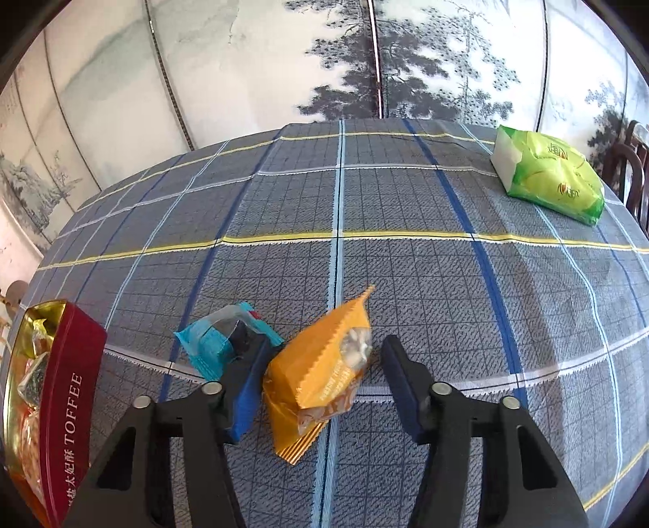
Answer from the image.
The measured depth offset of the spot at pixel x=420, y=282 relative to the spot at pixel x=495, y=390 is 50 millimetres.
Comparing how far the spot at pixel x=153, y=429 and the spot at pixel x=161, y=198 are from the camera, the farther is the spot at pixel x=161, y=198.
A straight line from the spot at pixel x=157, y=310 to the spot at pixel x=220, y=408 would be 137 millimetres long.
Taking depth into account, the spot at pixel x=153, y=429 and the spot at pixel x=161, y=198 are 333 millimetres apart.
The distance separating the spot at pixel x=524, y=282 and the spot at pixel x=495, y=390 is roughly 81 millimetres.
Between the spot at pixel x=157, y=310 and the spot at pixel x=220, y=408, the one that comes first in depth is the spot at pixel x=220, y=408.
